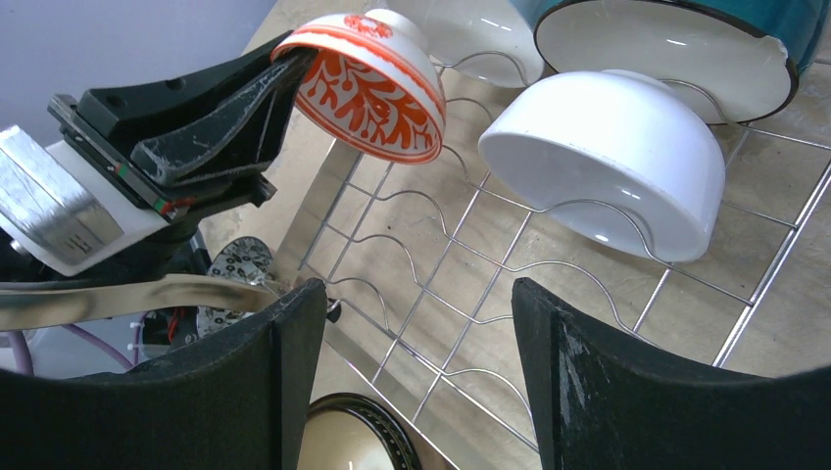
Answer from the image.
What is the depth gap between the gripper fingertips and the teal dish located at (734, 46), along the approach direction only? Use inches. Digits only.
=> 4
How far away is the smooth white bowl located at (598, 139) from the hand's fingertips? Use inches. Digits only.
=> 4
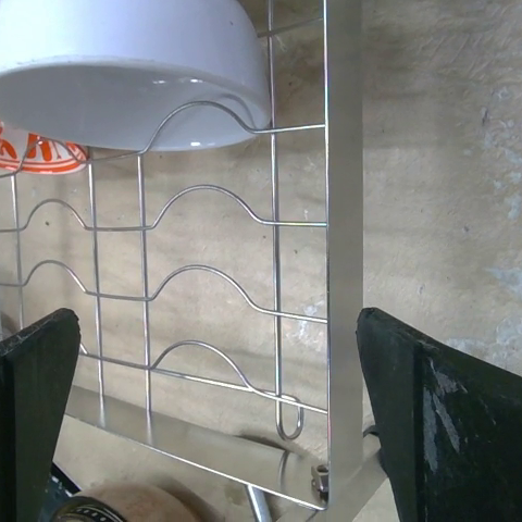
How far away is the white bowl located at (94, 64) from the hand's fingertips? Use inches. Digits only.
=> 4
